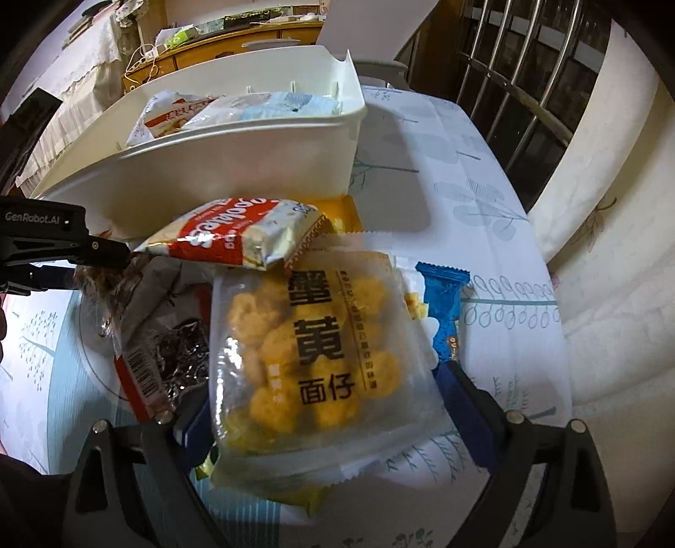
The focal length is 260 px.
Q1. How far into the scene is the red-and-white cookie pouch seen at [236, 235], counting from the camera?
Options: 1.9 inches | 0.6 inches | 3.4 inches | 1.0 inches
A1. 3.4 inches

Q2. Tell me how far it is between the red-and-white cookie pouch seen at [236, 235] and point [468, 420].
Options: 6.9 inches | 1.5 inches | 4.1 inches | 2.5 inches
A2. 4.1 inches

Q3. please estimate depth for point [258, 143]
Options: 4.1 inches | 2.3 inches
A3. 4.1 inches

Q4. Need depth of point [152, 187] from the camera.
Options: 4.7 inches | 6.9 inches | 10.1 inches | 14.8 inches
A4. 4.7 inches

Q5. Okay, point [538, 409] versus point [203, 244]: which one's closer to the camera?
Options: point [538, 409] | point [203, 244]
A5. point [203, 244]

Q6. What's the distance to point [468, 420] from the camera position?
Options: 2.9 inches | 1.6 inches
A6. 2.9 inches

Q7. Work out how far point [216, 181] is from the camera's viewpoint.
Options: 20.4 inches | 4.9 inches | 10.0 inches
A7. 4.9 inches

